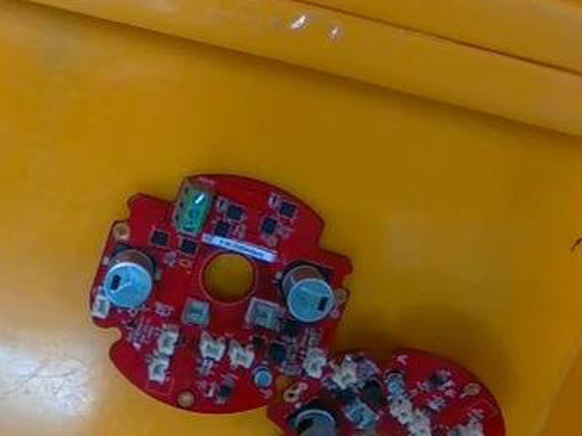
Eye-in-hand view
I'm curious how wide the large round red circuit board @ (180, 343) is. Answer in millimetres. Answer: To grasp the large round red circuit board @ (180, 343), the gripper must open about 92 millimetres.
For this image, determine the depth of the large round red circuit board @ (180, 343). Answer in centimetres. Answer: The distance from the camera to the large round red circuit board @ (180, 343) is 24.6 centimetres.
